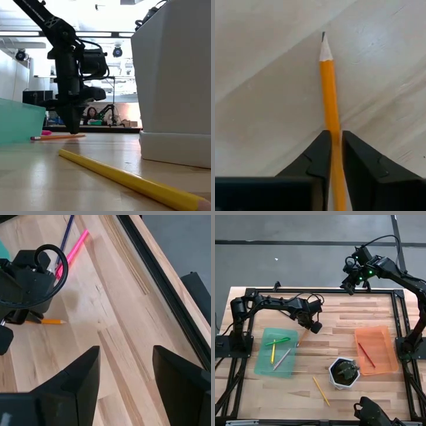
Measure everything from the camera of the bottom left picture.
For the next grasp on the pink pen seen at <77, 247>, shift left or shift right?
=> Left
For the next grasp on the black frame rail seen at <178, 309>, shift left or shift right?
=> Right
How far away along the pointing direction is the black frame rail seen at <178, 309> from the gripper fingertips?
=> Around 23.8 centimetres
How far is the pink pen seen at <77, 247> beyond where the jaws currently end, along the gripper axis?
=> Around 37.1 centimetres
